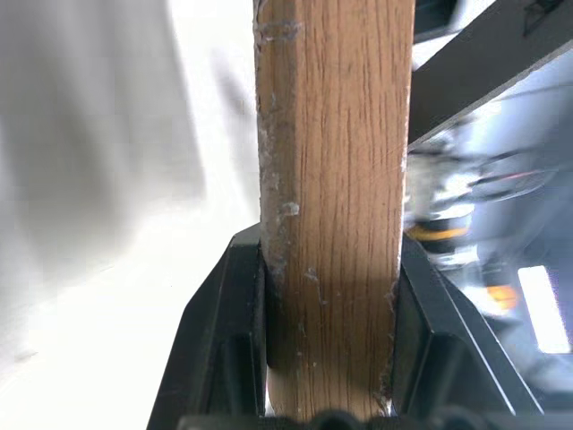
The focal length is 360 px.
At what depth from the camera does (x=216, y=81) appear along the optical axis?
25.5 centimetres

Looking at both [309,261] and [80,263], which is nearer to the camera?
[309,261]

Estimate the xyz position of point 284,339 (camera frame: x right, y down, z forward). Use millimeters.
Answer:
(0, 25, 71)

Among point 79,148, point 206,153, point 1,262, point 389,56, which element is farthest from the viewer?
point 206,153

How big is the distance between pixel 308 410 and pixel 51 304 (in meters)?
0.091

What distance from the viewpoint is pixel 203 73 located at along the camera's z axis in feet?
0.782

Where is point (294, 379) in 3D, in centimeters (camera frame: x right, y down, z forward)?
(0.2, 3.3, 7.2)

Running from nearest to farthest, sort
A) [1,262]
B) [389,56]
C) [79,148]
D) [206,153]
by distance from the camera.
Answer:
[389,56]
[1,262]
[79,148]
[206,153]

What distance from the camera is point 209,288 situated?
0.221ft

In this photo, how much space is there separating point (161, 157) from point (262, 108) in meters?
0.133

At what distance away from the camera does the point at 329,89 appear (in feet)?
0.201

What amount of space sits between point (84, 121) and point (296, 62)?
11.2cm

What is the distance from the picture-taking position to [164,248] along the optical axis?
17.1 cm

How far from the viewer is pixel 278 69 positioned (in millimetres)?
61

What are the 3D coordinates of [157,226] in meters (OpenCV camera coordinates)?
(-0.062, 0.005, 0.169)

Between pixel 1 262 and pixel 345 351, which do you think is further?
pixel 1 262

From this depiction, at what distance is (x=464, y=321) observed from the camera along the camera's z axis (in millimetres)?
60

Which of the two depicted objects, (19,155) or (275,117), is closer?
(275,117)

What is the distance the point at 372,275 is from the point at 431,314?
0.012m

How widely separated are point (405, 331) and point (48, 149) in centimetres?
12.5

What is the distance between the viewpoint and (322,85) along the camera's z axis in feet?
0.200

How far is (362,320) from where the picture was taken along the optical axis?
0.224 ft
